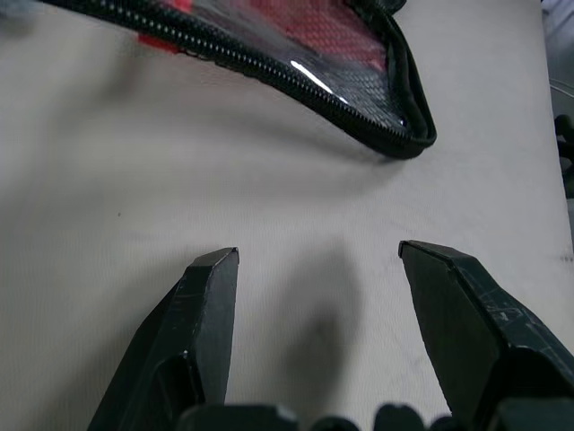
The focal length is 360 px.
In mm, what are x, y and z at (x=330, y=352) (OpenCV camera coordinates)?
(13, 41, 108)

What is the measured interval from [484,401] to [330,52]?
14.9 cm

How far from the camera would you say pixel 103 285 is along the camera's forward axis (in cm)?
10.1

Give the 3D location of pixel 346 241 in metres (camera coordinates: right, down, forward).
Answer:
(0.022, 0.009, 0.130)

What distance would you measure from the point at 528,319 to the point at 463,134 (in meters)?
0.135

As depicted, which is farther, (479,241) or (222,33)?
(479,241)

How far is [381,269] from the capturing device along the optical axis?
0.417 ft

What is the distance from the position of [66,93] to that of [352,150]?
113 millimetres

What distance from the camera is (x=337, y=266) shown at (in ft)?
0.405

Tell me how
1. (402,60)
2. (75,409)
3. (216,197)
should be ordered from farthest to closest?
(402,60), (216,197), (75,409)

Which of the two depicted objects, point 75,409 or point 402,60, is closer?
point 75,409

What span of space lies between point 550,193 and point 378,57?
4.19 inches

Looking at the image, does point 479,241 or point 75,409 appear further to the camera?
point 479,241

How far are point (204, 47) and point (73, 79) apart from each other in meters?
0.069

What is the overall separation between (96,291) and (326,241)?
0.246 ft

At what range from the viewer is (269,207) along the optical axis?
5.06 inches

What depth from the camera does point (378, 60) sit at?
17.2 centimetres

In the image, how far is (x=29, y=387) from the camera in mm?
86

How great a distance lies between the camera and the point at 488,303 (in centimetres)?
6.6

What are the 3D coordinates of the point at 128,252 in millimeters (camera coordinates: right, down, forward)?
(-48, 11, 107)

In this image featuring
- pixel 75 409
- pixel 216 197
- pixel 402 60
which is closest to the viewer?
pixel 75 409

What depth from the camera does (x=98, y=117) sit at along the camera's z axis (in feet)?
0.417

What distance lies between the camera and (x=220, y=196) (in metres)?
0.124
